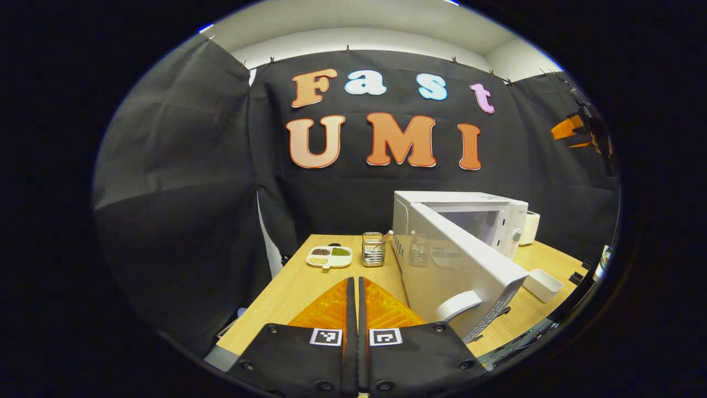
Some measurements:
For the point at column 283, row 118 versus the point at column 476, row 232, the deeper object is the point at column 283, row 118.
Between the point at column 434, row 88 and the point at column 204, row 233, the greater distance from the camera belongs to the point at column 434, row 88.
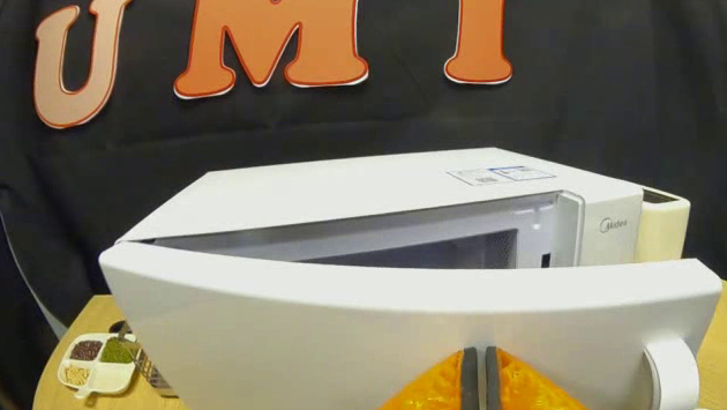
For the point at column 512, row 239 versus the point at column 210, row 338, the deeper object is the point at column 512, row 239.
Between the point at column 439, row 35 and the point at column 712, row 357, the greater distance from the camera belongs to the point at column 439, row 35.
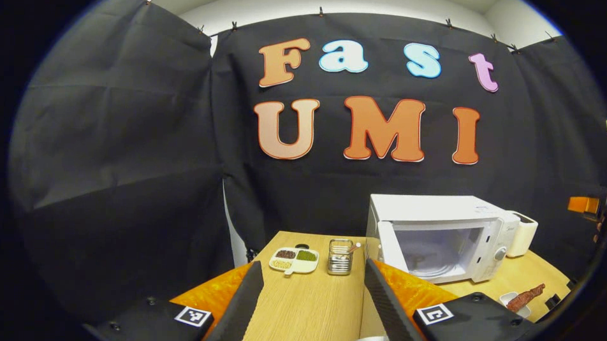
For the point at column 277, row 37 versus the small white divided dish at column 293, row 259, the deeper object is the point at column 277, row 37.
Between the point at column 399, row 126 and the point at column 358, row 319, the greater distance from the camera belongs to the point at column 399, row 126.
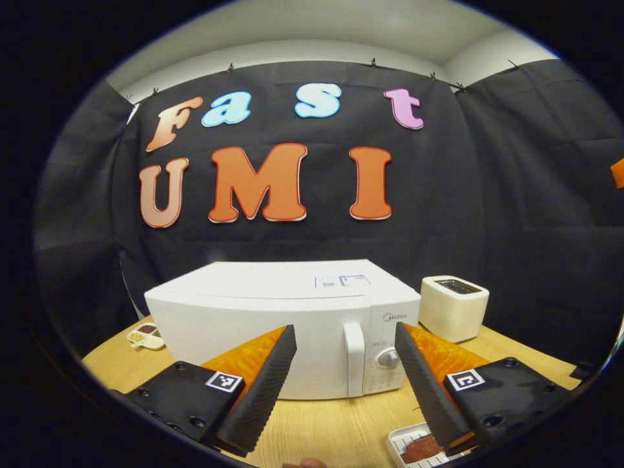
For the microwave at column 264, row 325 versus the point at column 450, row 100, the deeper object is the point at column 450, row 100.
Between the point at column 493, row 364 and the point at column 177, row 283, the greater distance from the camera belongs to the point at column 177, row 283.
